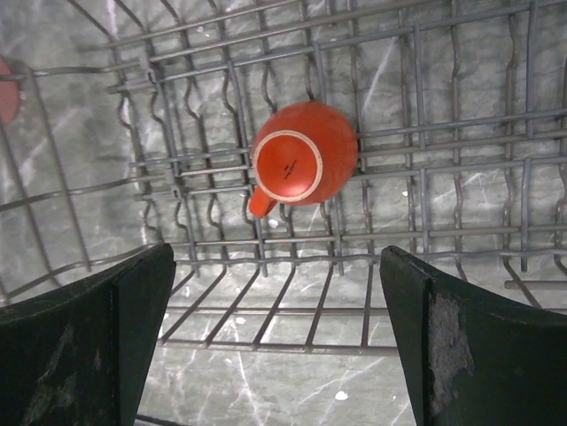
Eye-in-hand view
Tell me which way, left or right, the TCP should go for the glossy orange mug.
My answer: right.
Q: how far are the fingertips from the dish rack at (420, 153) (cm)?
I estimate 12.8 centimeters.
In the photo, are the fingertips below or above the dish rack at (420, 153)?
In the photo, the fingertips are below the dish rack at (420, 153).
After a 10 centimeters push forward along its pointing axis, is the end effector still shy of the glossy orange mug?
no
